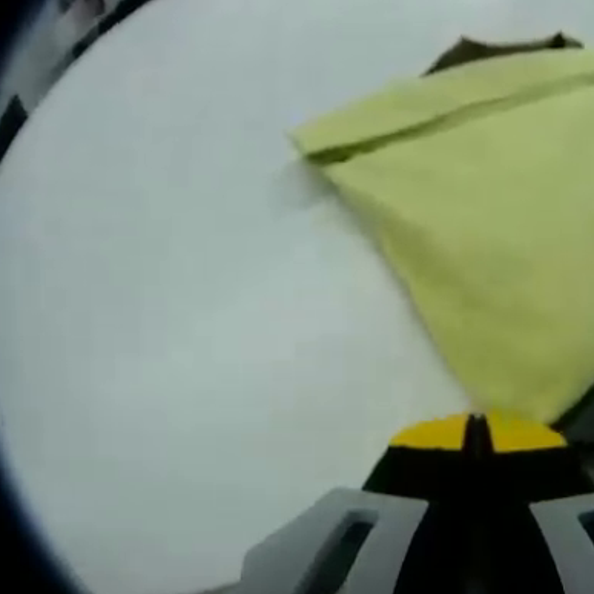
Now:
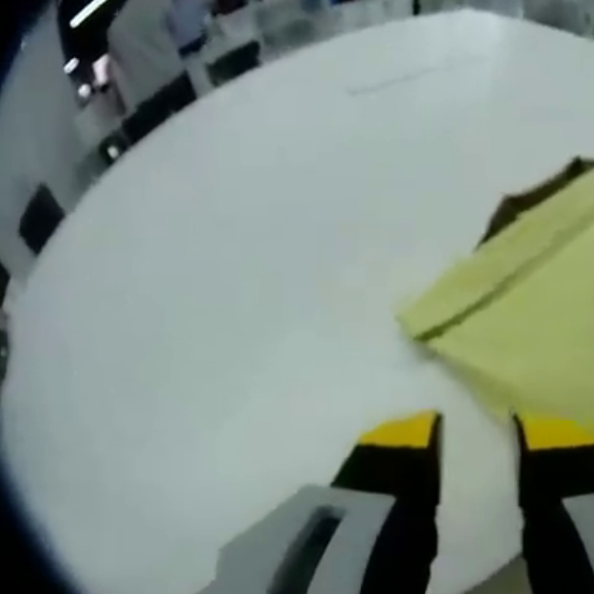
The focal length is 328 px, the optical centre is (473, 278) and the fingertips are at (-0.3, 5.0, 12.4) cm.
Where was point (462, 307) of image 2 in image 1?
[382, 131]
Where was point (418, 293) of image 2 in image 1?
[329, 110]
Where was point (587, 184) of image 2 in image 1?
[565, 57]
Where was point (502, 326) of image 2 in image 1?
[429, 158]
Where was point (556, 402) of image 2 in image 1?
[488, 277]
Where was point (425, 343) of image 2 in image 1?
[323, 167]
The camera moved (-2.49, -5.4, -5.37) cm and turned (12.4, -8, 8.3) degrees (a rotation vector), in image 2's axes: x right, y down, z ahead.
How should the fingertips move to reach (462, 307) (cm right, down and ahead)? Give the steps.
Same point in image 1: (382, 131)
Lens distortion: too large to triangulate
Depth ~ 22.3 cm
Right of the camera = (x - centre x) * depth / focal length = (462 - 473) * 22.3 / 328 = -0.7 cm
Down from the camera = (y - centre y) * depth / focal length = (307 - 278) * 22.3 / 328 = 2.0 cm
From the fingertips = (right, down, depth) - fingertips = (-0.7, 2.0, 22.3) - (-0.3, 5.0, 12.4) = (-0.4, -3.0, 9.9) cm
If I closed now, would that point be between the fingertips? no
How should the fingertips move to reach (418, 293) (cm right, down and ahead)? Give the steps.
Same point in image 1: (329, 110)
Lens distortion: too large to triangulate
Depth ~ 22.8 cm
Right of the camera = (x - centre x) * depth / focal length = (418 - 473) * 22.8 / 328 = -3.8 cm
Down from the camera = (y - centre y) * depth / focal length = (293 - 278) * 22.8 / 328 = 1.0 cm
From the fingertips = (right, down, depth) - fingertips = (-3.8, 1.0, 22.8) - (-0.3, 5.0, 12.4) = (-3.5, -4.0, 10.4) cm
If I closed now, would that point be between the fingertips? no
